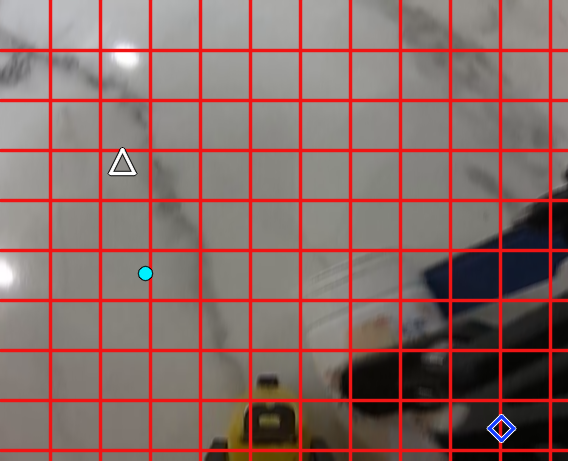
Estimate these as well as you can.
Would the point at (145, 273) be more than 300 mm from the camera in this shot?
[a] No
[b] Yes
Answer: [a]
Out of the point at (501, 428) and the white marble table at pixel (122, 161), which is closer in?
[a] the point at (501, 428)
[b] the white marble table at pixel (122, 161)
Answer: [a]
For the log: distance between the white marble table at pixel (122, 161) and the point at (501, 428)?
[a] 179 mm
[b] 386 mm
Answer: [a]
